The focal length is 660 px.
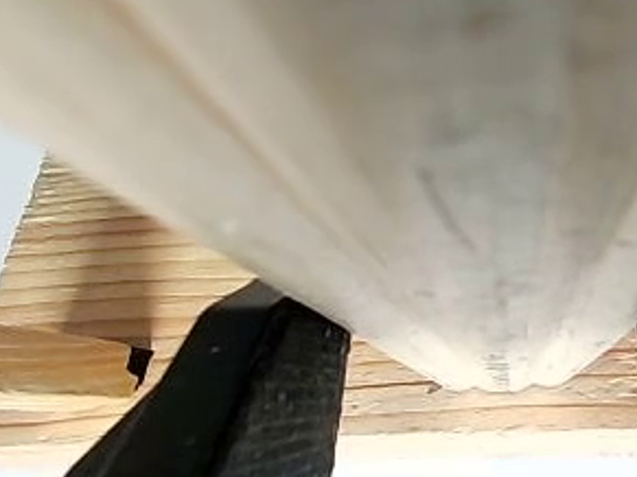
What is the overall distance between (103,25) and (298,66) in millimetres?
12

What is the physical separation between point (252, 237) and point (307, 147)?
1.4cm

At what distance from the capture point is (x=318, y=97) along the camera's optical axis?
0.157 feet

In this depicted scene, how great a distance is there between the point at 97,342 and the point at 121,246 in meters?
0.028

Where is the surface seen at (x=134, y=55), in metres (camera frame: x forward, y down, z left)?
(0.048, -0.012, 0.012)

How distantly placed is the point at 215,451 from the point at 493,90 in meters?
0.041

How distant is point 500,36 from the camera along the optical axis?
0.040 metres

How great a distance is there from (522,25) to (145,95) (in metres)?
0.027

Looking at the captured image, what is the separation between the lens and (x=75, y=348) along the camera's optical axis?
0.583ft

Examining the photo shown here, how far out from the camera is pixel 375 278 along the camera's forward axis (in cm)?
6.7

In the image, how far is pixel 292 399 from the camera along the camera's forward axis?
0.076 m

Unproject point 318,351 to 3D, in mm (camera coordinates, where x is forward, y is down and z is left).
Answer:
(84, 14, 0)

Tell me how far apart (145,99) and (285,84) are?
11 mm

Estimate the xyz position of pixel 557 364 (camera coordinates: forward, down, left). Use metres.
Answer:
(0.089, 0.018, -0.033)

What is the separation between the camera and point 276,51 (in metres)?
0.045

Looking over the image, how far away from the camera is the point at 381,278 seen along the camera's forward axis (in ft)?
0.219

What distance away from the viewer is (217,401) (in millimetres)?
67

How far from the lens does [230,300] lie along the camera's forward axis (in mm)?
80
